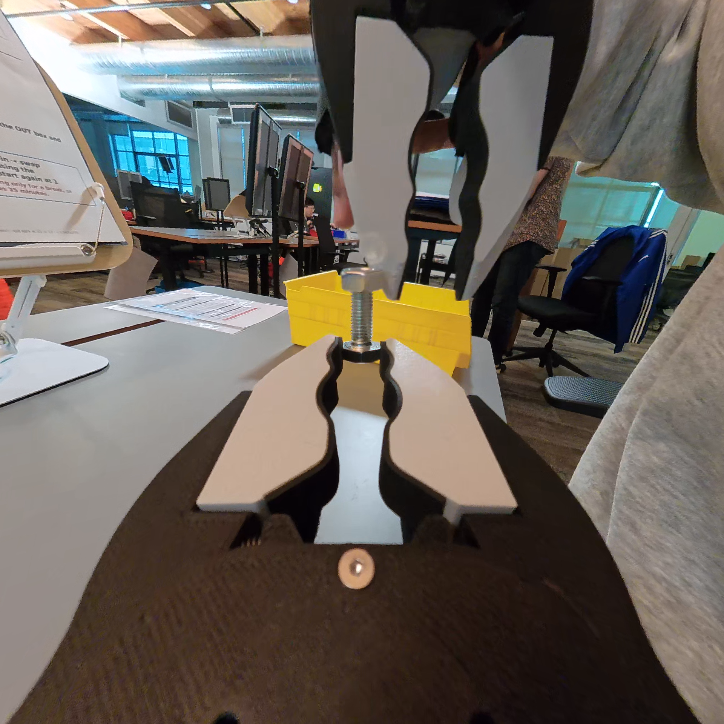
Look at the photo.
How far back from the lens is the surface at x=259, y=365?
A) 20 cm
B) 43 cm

B)

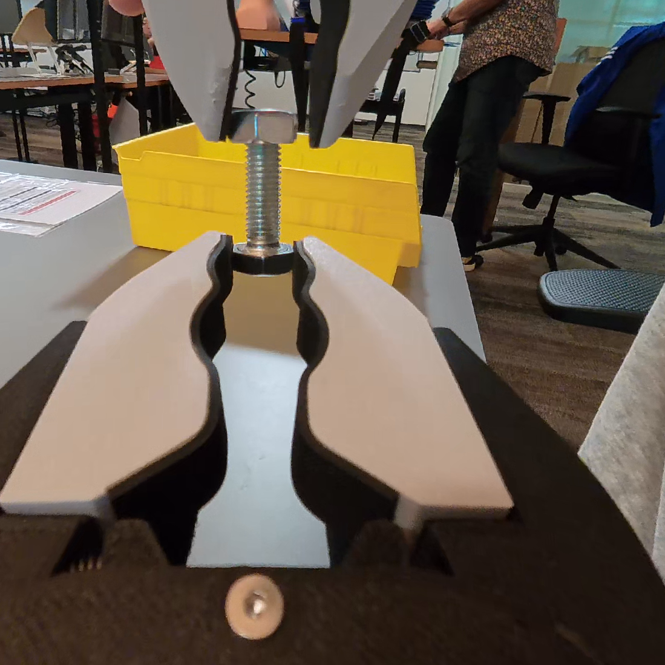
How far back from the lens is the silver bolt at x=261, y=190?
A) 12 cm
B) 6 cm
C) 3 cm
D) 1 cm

A)

